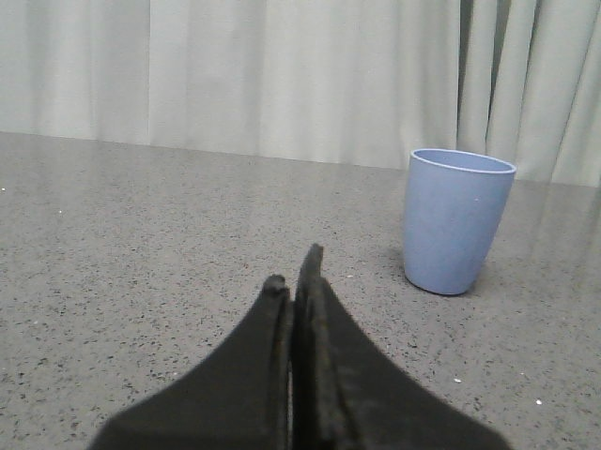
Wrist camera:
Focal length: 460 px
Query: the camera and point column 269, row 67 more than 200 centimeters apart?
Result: No.
